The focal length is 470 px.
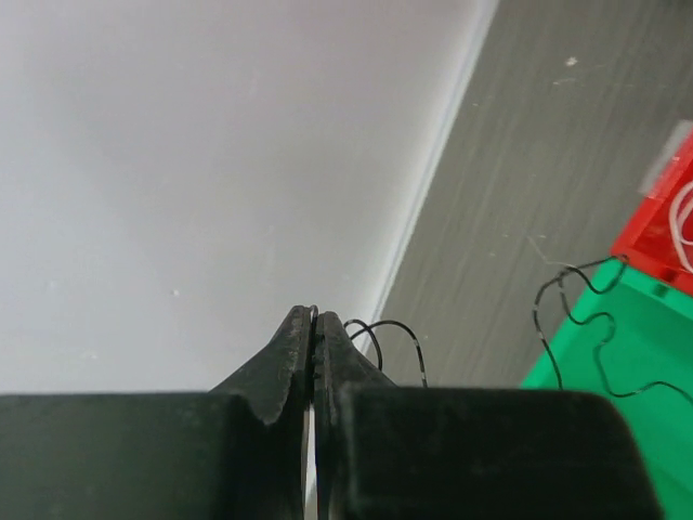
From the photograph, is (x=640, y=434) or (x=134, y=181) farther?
(x=134, y=181)

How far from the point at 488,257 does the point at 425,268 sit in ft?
0.253

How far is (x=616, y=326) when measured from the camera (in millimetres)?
320

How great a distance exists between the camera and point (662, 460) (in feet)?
1.038

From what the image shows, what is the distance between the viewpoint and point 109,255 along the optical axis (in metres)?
0.381

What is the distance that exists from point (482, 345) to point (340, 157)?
0.226 meters

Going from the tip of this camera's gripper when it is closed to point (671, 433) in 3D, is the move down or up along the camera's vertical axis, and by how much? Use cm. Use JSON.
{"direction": "down", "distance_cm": 9.5}

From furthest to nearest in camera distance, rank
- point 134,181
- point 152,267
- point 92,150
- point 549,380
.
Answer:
point 152,267 > point 134,181 > point 92,150 > point 549,380

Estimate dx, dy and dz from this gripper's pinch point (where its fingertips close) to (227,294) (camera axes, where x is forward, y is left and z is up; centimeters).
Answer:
(30.5, 10.5, -1.5)

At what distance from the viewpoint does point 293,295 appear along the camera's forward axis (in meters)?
0.497

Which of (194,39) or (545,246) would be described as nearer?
(194,39)

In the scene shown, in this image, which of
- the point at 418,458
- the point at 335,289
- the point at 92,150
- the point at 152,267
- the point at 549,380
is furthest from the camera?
the point at 335,289

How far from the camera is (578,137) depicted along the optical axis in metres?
0.399

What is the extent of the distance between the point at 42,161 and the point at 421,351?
0.379m

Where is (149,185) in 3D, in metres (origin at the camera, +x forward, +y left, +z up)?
(0.381, 0.164, 0.062)

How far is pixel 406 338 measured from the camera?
50.8 cm

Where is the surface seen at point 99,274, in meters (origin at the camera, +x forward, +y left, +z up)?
(0.381, 0.208, -0.012)

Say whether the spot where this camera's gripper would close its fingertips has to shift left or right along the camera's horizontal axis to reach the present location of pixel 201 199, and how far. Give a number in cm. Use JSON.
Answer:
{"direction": "left", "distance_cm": 11.7}

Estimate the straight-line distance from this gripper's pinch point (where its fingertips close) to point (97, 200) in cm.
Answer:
29.2

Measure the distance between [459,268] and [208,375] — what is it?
276 millimetres

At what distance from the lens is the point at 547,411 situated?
0.114ft

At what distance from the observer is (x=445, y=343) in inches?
18.42

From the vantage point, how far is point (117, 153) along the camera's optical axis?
359 millimetres

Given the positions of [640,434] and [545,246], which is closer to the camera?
[640,434]

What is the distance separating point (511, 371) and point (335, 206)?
0.753 feet

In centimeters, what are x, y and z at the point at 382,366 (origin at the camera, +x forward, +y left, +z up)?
(52.8, -4.0, -12.0)

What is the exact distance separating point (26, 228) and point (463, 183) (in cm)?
39.3
